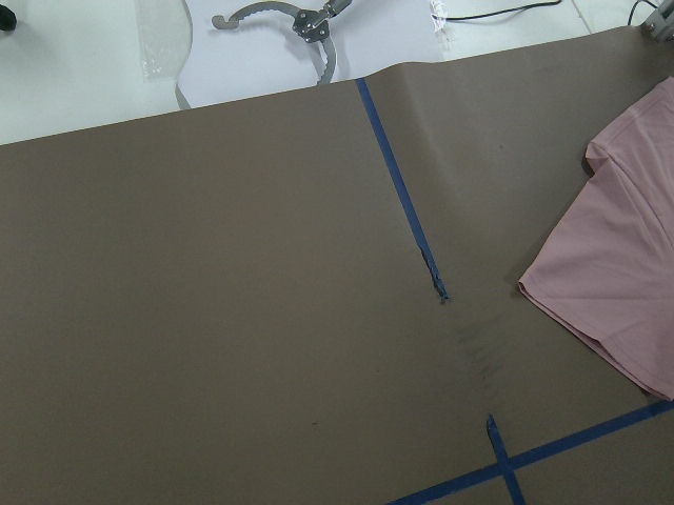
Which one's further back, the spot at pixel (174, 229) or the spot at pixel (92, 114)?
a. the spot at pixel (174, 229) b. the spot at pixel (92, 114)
b
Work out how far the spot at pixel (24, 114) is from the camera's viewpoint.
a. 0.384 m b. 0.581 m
b
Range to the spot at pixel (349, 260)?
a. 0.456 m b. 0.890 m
a
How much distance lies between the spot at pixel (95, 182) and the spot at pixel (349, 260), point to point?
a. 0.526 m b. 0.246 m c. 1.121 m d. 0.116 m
b
